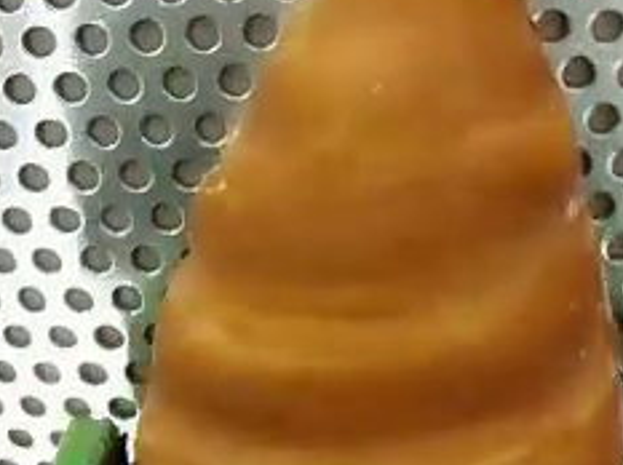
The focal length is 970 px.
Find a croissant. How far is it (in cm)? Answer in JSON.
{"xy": [383, 426], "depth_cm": 10.9}
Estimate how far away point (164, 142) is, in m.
0.140
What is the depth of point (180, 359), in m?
0.119
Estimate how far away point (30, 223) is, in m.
0.144
